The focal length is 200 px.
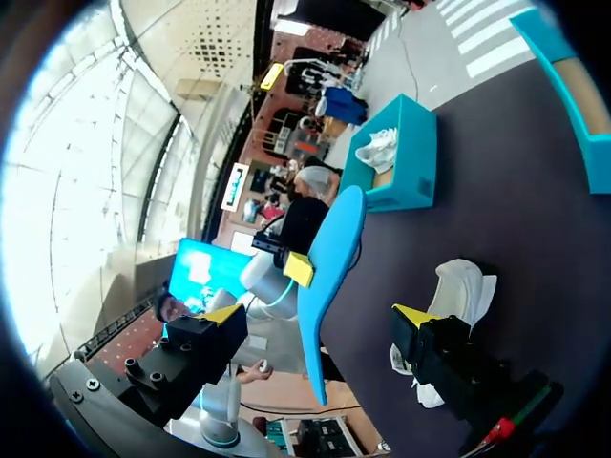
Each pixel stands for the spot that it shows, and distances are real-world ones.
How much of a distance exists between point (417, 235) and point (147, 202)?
20.285 feet

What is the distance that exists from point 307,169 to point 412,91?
1.682 m

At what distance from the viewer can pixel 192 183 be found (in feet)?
17.405

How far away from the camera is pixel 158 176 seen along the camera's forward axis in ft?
13.777

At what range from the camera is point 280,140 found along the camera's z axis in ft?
16.862

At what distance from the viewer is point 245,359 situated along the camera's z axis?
0.792 m

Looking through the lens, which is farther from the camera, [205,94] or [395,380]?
[205,94]

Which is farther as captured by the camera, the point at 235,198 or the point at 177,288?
the point at 235,198

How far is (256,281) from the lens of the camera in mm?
410

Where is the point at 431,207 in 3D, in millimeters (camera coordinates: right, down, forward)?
(290, -71, 461)

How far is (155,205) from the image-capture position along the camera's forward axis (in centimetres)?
431.7

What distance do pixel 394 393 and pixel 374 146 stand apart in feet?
2.455

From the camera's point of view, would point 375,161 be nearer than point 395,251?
No

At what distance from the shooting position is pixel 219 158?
5.987m

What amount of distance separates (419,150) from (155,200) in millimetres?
6309

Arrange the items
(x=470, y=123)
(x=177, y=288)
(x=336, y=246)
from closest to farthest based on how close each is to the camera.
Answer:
(x=336, y=246) < (x=470, y=123) < (x=177, y=288)

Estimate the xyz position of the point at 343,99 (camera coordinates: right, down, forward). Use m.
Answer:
(0.423, -2.356, 2.919)

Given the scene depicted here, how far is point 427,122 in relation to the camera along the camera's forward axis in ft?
1.457

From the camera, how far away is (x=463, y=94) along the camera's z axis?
343mm

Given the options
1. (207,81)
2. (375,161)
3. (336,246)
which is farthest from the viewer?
(207,81)

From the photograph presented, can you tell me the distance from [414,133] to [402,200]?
0.615 feet

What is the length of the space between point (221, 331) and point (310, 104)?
23.123 ft

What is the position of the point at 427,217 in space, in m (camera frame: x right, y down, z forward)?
(0.281, -0.046, 0.468)
